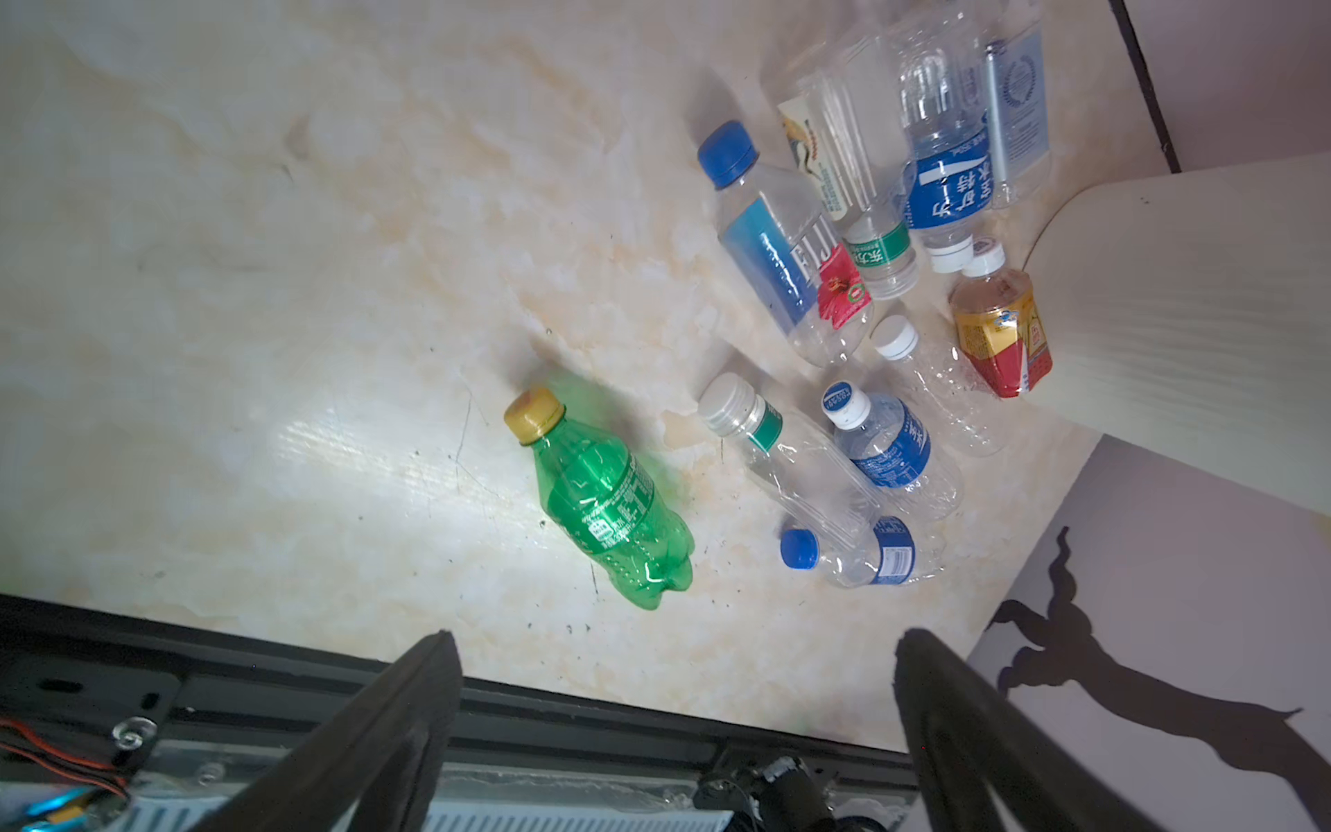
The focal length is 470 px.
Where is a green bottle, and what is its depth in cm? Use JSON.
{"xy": [598, 492], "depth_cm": 26.7}
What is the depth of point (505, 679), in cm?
34.4
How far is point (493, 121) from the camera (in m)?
0.248
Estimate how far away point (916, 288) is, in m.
0.403
